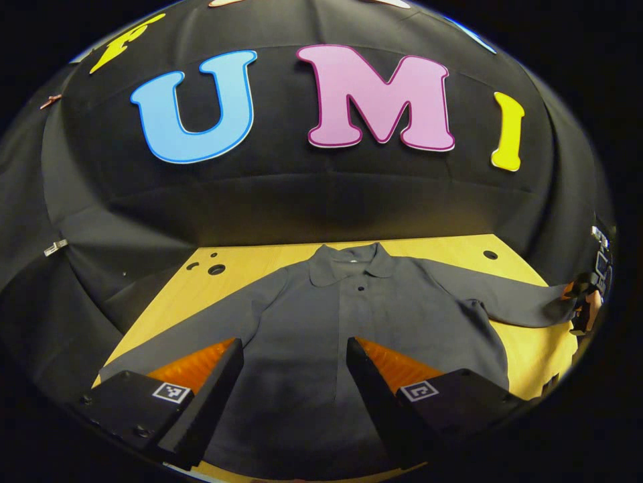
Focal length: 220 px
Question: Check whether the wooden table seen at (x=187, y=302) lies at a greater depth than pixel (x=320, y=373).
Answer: yes

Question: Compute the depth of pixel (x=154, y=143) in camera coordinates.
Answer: around 35.4 cm

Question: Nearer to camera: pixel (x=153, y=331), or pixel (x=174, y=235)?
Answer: pixel (x=153, y=331)

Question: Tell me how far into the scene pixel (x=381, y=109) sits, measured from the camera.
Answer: around 35.8 cm

